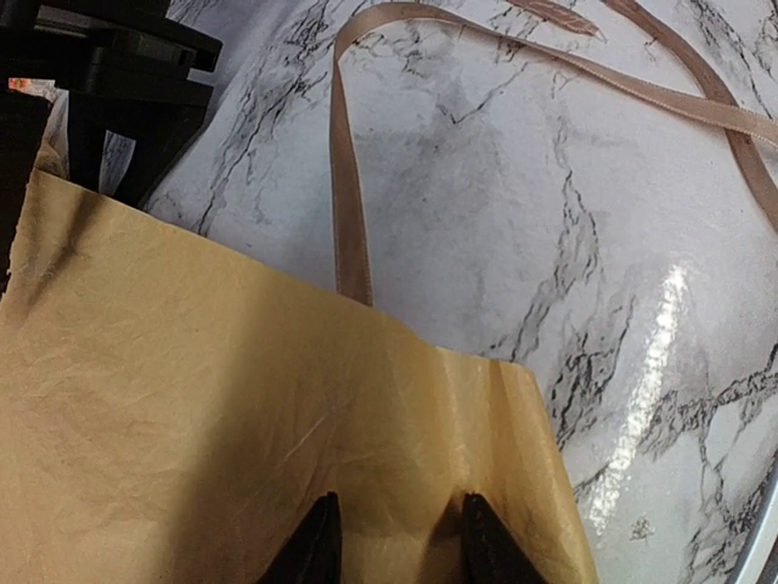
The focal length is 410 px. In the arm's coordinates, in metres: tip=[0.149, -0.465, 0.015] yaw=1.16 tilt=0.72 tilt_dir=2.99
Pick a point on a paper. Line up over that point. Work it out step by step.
Paper: at (243, 425)
Spot straight below the gripper: (402, 512)
Gap right in the image ≈ -0.045 m
Gap up in the image ≈ 0.022 m
Image right, in the arm's axes = (cos(yaw), sin(yaw)) = (cos(1.16), sin(1.16)) = (0.399, 0.917)
Image up, in the arm's axes = (-sin(yaw), cos(yaw)) = (-0.917, 0.399)
Move = gap right * image right + gap up * image up = -0.045 * (0.399, 0.917) + 0.022 * (-0.917, 0.399) = (-0.038, -0.032) m
Goal = tip + move = (0.149, -0.465) + (-0.038, -0.032) = (0.111, -0.497) m
Length of the move = sqrt((-0.038)^2 + (-0.032)^2) = 0.050 m
Already lined up (within 0.02 m)? 0.050 >= 0.02, so no
